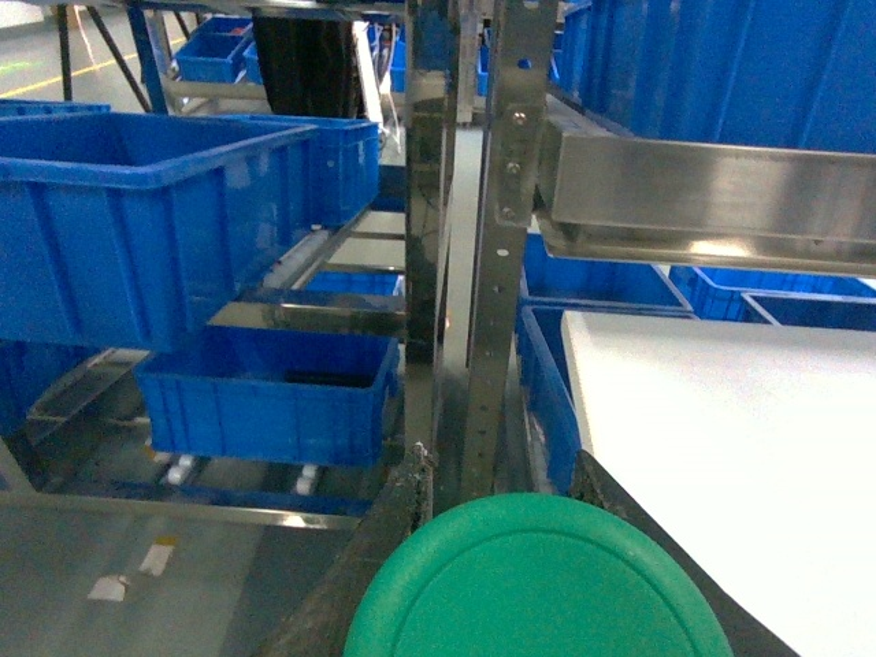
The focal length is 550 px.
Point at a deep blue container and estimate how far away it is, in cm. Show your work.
Location: (214, 416)
Edges: (141, 387), (383, 403)
Apparent span = sqrt((383 - 141)^2 + (403 - 387)^2) = 243 px
Actual span: about 41.1 cm
Depth = focal length * actual span / apparent span = 550 * 41.1 / 243 = 93.0 cm
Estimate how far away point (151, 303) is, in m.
0.486
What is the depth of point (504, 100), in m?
0.539
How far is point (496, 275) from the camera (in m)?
0.657
